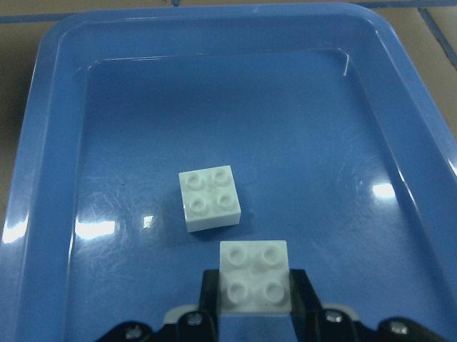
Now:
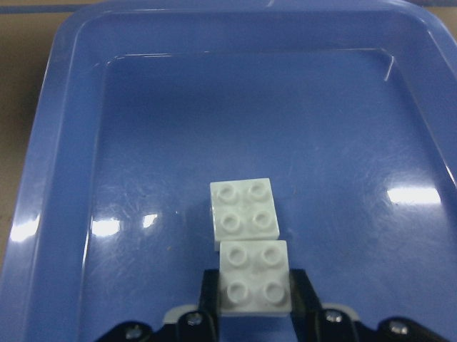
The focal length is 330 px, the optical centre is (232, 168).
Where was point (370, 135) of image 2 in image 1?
[325, 126]
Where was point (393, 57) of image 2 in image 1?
[348, 55]
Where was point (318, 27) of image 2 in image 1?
[279, 30]
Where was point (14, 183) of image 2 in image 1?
[7, 177]
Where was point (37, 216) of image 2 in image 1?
[28, 205]
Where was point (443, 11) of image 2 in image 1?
[398, 12]
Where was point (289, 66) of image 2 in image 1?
[254, 66]
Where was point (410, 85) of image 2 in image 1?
[363, 80]
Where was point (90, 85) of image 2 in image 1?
[73, 88]
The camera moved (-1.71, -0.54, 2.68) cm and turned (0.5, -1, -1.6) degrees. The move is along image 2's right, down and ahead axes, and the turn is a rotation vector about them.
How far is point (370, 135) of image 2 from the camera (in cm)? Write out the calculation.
Same point in image 1: (325, 126)
Lens distortion: small
Without the rotation = (325, 126) rotated by (-0.5, 1, 1.6) degrees = (332, 131)
Parallax in x = 332 - 370 = -38 px
Pixels from centre = 332 - 232 = 100 px
Depth = (focal length * move right - pixels from centre * move ahead) / parallax = (330 * (-1.71) - 100 * 2.68) / (-38) = (-564.3 - 268) / (-38) = -832.3 / (-38) = 21.9 cm
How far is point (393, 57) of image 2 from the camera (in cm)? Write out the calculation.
Same point in image 1: (348, 55)
Lens distortion: small
Without the rotation = (348, 55) rotated by (-0.5, 1, 1.6) degrees = (357, 61)
Parallax in x = 357 - 393 = -36 px
Pixels from centre = 357 - 232 = 125 px
Depth = (focal length * move right - pixels from centre * move ahead) / parallax = (330 * (-1.71) - 125 * 2.68) / (-36) = (-564.3 - 335) / (-36) = -899.3 / (-36) = 25.0 cm
